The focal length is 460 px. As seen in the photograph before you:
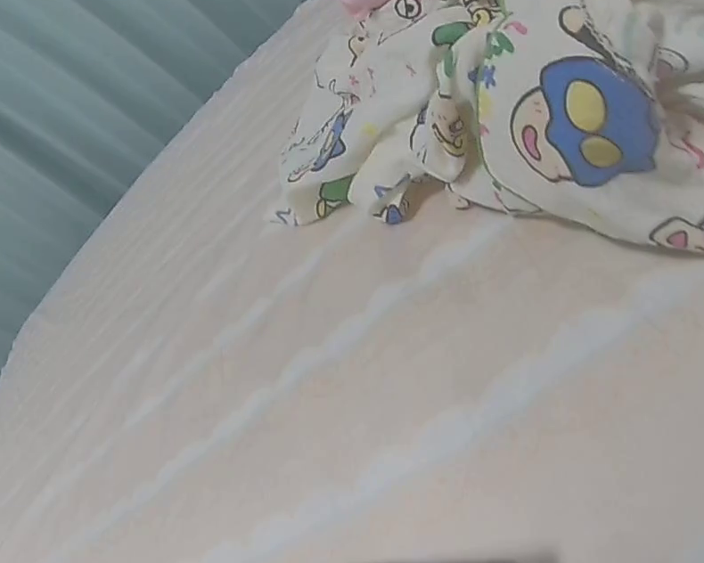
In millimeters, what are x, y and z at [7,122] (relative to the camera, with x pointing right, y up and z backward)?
(-1030, 571, -1231)

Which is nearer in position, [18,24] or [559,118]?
[559,118]

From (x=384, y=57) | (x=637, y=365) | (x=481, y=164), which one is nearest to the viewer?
(x=637, y=365)

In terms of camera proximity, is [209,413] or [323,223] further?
[323,223]

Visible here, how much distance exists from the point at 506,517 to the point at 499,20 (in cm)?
16.2

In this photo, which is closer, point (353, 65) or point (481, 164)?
point (481, 164)

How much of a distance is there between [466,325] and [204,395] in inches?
6.75

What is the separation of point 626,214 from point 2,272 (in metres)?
1.91

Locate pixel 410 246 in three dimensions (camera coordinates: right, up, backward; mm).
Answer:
(29, 18, -237)

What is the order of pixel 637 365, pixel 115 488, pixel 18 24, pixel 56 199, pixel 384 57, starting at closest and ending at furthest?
1. pixel 637 365
2. pixel 384 57
3. pixel 115 488
4. pixel 18 24
5. pixel 56 199

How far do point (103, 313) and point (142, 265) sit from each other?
90 mm

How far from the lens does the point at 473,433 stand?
15.1 cm

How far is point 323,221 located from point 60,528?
329 millimetres

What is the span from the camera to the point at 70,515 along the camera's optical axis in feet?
0.99

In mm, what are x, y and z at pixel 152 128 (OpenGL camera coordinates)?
(-594, 503, -1386)

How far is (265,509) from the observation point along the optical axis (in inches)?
7.17

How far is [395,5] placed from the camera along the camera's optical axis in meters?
0.28

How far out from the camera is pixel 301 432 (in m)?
0.20

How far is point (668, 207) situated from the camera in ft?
0.46

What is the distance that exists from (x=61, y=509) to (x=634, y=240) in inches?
17.14

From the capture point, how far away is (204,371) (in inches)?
11.42

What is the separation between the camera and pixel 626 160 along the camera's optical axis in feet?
0.45

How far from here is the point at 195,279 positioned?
401 mm
